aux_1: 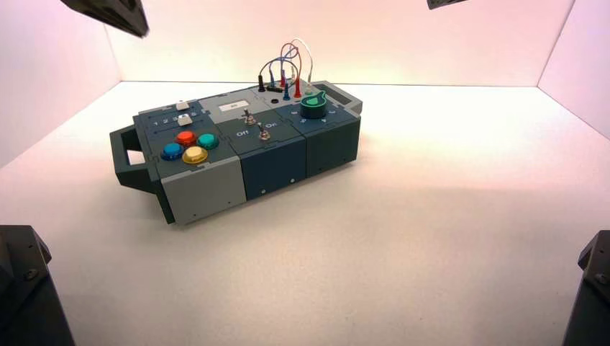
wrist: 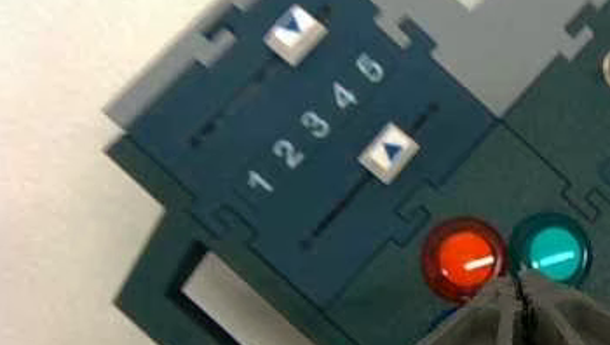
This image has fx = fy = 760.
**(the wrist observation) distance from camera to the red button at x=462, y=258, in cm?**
27.1 cm

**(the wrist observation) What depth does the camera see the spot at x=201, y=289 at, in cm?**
37.4 cm

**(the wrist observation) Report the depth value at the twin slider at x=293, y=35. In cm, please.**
28.0 cm

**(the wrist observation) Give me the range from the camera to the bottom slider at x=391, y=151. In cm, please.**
28.3 cm

